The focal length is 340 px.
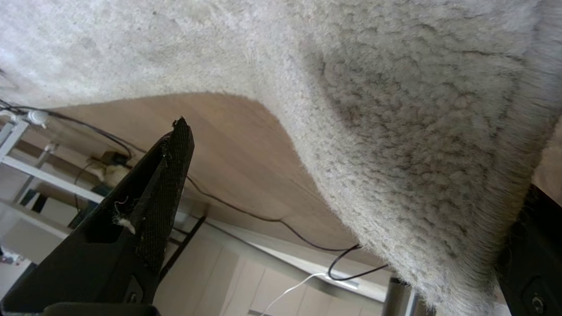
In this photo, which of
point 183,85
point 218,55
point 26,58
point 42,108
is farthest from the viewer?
point 42,108

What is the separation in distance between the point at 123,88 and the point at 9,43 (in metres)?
0.20

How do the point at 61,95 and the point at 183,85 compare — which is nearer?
the point at 183,85

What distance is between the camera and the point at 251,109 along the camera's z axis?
0.45 meters

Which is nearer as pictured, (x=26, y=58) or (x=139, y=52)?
(x=139, y=52)

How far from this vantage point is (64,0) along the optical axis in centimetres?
36.9

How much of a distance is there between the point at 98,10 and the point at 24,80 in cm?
50.0

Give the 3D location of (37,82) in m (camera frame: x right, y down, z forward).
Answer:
(-0.485, -0.151, 0.704)

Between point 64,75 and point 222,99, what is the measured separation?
33.3cm

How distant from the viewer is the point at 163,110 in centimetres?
56.4

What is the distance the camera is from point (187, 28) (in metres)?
0.33

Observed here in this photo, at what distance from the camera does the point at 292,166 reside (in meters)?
0.59

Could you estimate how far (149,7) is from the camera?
318 mm

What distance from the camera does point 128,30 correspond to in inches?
14.61

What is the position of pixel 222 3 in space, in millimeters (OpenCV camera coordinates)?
(-45, -122, 274)

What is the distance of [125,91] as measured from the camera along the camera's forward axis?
1.786 ft

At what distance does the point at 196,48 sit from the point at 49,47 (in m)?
0.30

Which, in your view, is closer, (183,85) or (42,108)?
(183,85)

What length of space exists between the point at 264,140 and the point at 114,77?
236 mm

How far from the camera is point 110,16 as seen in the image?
1.179 ft

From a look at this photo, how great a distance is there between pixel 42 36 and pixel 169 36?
255 mm

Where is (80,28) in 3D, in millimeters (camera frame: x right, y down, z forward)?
(-237, -153, 415)

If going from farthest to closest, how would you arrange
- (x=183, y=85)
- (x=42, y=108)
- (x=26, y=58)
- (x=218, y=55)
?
(x=42, y=108), (x=26, y=58), (x=183, y=85), (x=218, y=55)
